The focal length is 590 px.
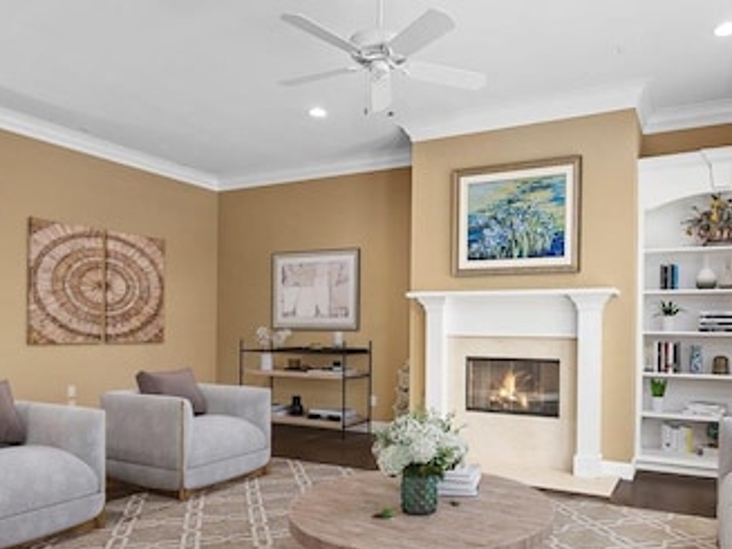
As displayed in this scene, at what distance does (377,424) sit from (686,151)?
418cm

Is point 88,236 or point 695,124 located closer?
point 695,124

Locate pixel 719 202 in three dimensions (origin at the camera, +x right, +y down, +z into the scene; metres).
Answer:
(2.96, -0.59, 4.65)

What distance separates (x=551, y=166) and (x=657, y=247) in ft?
3.93

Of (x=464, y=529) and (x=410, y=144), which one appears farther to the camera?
(x=410, y=144)

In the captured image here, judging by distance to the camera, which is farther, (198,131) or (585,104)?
(198,131)

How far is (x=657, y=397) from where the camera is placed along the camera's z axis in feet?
15.7

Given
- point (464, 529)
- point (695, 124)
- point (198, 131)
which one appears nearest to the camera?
point (464, 529)

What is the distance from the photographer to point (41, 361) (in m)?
6.14

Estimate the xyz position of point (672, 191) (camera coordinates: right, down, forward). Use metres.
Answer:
(2.59, -0.69, 4.75)

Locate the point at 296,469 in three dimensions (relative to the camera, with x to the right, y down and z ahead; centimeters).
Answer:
(-55, 163, 489)

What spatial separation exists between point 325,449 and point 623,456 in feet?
9.25

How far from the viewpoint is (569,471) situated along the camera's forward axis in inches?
182

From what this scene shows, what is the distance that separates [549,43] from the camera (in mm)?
4060

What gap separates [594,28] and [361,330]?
4.09m

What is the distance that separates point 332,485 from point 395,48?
7.40 ft

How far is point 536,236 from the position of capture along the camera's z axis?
502 centimetres

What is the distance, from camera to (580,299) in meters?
4.64

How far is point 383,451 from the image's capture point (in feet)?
8.26

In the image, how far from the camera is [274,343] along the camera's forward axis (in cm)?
738

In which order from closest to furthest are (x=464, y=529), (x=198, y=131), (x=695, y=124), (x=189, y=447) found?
(x=464, y=529)
(x=189, y=447)
(x=695, y=124)
(x=198, y=131)

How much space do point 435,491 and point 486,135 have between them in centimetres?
368

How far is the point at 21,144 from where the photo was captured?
20.2ft
